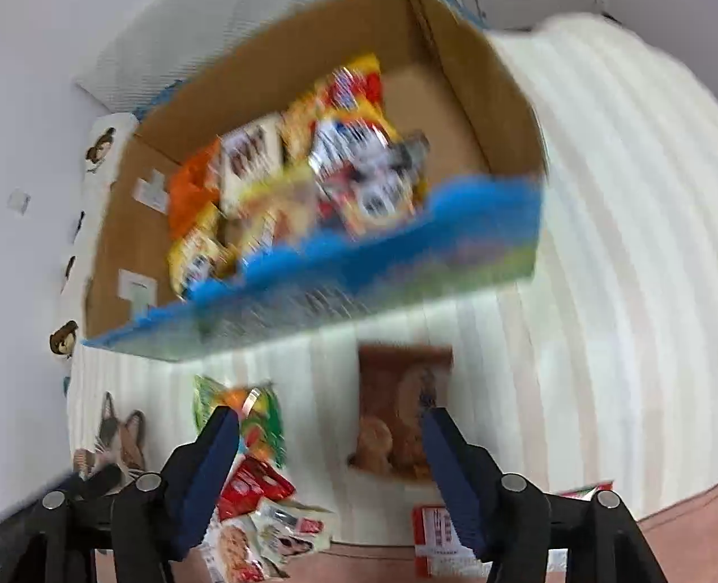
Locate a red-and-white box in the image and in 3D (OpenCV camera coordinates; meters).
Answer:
[437,540], at (0.059, 0.173, 0.194)

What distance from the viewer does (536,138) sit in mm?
135

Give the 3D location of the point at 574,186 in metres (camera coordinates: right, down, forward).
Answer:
(0.162, -0.082, 0.217)

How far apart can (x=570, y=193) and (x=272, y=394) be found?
0.29 m

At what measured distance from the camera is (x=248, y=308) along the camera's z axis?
20.0 centimetres

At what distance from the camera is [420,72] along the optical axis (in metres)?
0.31

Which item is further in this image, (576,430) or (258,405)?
(258,405)

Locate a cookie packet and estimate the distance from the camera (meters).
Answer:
(235, 557), 0.255 meters

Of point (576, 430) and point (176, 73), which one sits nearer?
point (576, 430)

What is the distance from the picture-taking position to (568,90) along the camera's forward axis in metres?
0.24

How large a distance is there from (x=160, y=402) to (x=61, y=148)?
55.12 inches

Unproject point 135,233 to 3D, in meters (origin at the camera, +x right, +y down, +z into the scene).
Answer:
(-0.253, -0.073, 0.335)

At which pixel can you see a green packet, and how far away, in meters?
[252,419], 0.275 meters

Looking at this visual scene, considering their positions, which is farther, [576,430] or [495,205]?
[576,430]

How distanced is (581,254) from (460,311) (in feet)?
0.32

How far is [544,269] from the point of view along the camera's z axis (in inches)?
8.47

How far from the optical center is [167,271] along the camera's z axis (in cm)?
36.3

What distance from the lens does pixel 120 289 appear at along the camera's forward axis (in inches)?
11.82

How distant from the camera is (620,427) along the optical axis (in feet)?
0.56

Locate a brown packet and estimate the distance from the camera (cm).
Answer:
(400, 407), 23.5 cm

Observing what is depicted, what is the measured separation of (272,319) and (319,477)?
0.13 metres

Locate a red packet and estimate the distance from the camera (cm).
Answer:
[255,487], 25.7 cm
